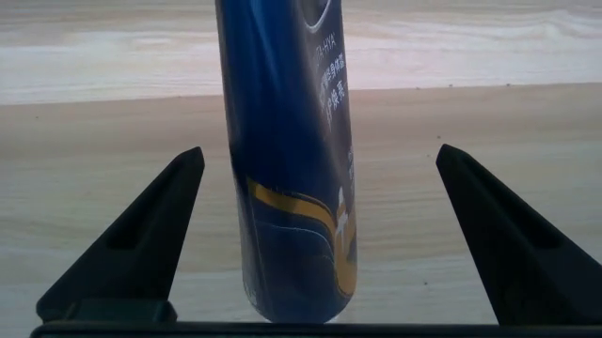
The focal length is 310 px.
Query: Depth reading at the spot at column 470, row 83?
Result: 18.5 in.
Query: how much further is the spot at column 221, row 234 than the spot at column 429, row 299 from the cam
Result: 1.7 in.
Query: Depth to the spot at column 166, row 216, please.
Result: 3.4 in.
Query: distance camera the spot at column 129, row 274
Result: 2.7 in.
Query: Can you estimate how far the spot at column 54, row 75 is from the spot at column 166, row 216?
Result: 18.6 in.
